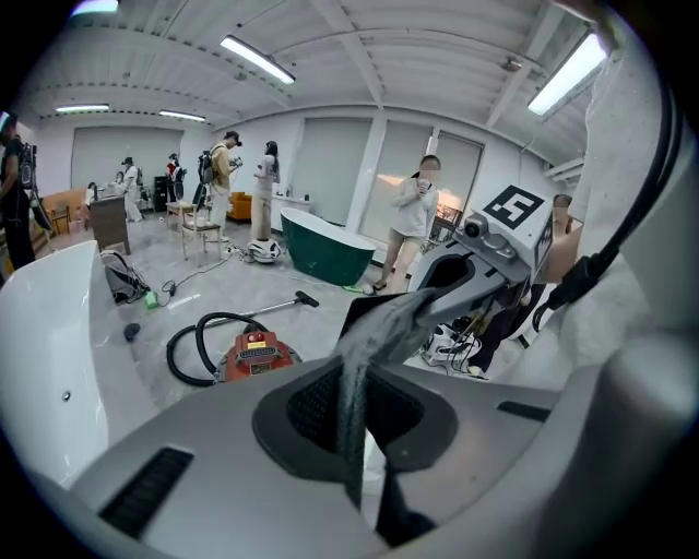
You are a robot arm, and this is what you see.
Of the vacuum cleaner at (253, 355) and point (321, 169), the camera is closer to the vacuum cleaner at (253, 355).
Between point (308, 346) and point (414, 284), the one that lies farther from the camera is point (308, 346).
Along the camera's viewing axis, point (371, 199) is 2.79 metres out.
The segment joining point (321, 169) and point (308, 346) has a length of 3.21 metres.
The estimated distance from the vacuum cleaner at (253, 355) to point (265, 187) is 2.35 metres.
The distance of point (216, 228) from point (414, 284) is about 2.15 metres.
Point (312, 272) has a depth from the camera of 1.95 metres.
Between point (265, 187) and point (216, 228), the object deeper in the scene is point (265, 187).
